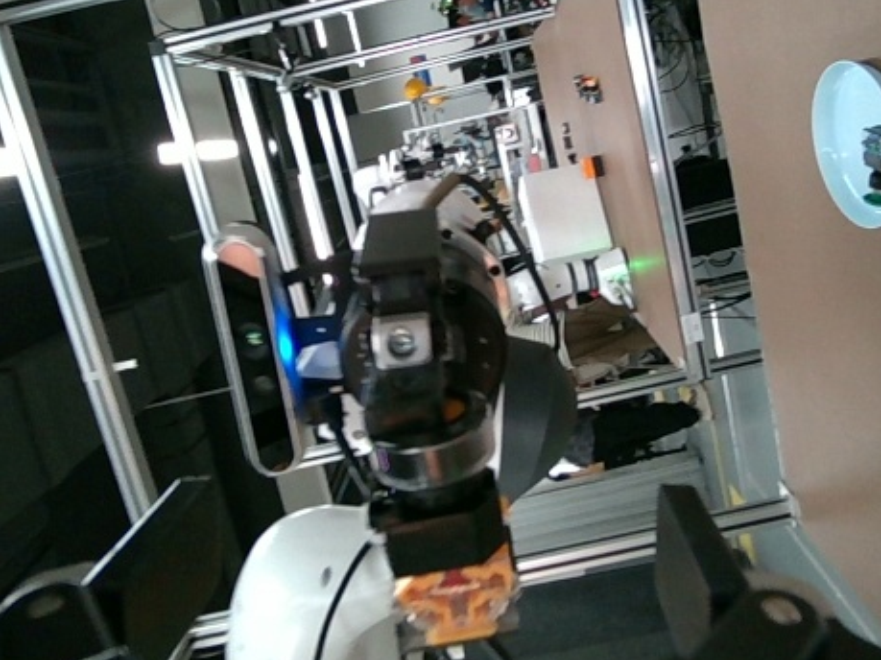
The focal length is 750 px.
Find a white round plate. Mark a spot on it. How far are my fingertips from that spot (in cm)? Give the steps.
Where the fingertips would meet: at (443, 499), depth ~ 16.4 cm
White round plate: at (857, 100), depth ~ 78.8 cm
Forward = object depth - fingertip depth = 78.8 - 16.4 = 62.4 cm
Right of the fingertips ~ 40.0 cm
Down from the fingertips ~ -19.7 cm
Total distance = sqrt(forward**2 + right**2 + down**2) = sqrt(62.4**2 + 40.0**2 + (-19.7)**2) = 76.7 cm
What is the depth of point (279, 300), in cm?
33.1
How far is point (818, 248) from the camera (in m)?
0.99
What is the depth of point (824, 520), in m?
1.18
